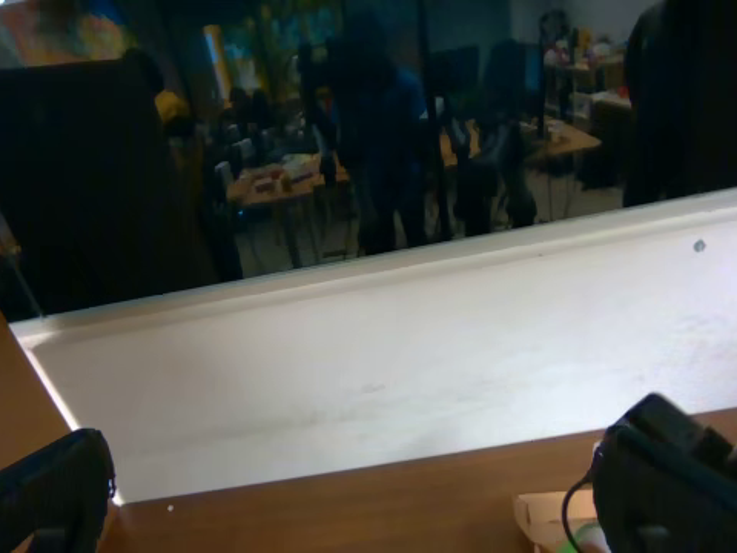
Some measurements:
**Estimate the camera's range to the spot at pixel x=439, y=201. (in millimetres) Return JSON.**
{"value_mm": 830}

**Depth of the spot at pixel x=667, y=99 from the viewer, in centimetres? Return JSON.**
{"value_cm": 77.8}

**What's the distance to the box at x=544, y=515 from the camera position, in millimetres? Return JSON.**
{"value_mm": 757}

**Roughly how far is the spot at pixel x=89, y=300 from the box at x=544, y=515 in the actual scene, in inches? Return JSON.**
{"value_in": 32.6}

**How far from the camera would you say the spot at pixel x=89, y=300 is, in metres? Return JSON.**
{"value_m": 0.860}

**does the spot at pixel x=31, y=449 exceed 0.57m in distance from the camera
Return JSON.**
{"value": true}

